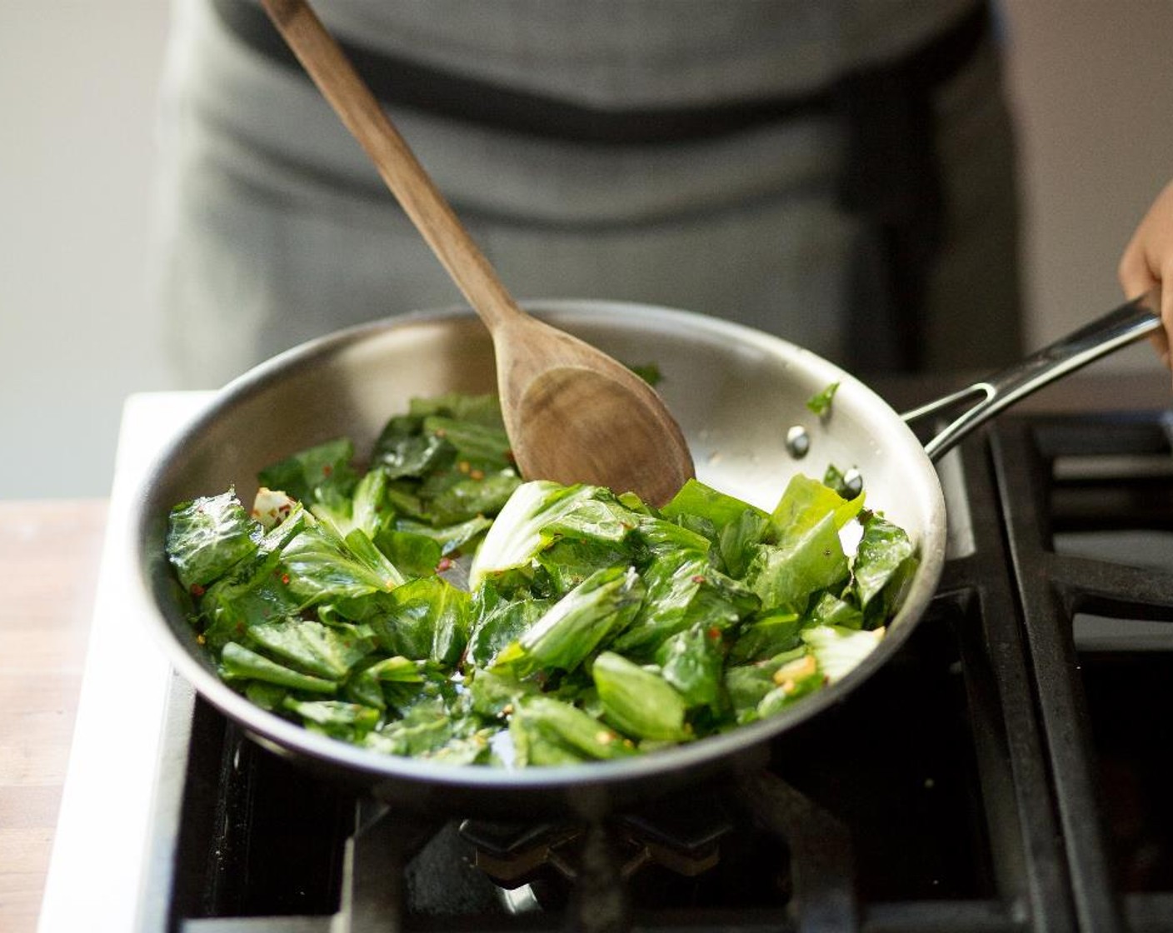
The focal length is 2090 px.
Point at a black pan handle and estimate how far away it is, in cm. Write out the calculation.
Pixel: (1040, 370)
Edge pixels: (925, 445), (1159, 304)
Apparent size = √((1159 - 925)² + (445 - 304)²) = 273 px
Real size ≈ 10.0 cm
Distance = focal length × real size / apparent size = 2090 × 10.0 / 273 = 76.6 cm
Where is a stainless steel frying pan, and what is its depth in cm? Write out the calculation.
Pixel: (724, 445)
Edge pixels: (140, 565), (1153, 325)
Apparent size = √((1153 - 140)² + (565 - 325)²) = 1041 px
Real size ≈ 39.9 cm
Distance = focal length × real size / apparent size = 2090 × 39.9 / 1041 = 80.1 cm
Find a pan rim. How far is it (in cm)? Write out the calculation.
Pixel: (534, 774)
Edge pixels: (141, 586), (939, 556)
Apparent size = √((939 - 141)² + (586 - 556)²) = 799 px
Real size ≈ 25.0 cm
Distance = focal length × real size / apparent size = 2090 × 25.0 / 799 = 65.4 cm
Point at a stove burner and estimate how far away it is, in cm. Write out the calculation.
Pixel: (626, 837)
Edge pixels: (476, 853), (732, 827)
Apparent size = √((732 - 476)² + (853 - 827)²) = 257 px
Real size ≈ 8.4 cm
Distance = focal length × real size / apparent size = 2090 × 8.4 / 257 = 68.3 cm
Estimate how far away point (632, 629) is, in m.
0.72
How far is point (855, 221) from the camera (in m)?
1.06
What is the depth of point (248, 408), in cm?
80.0
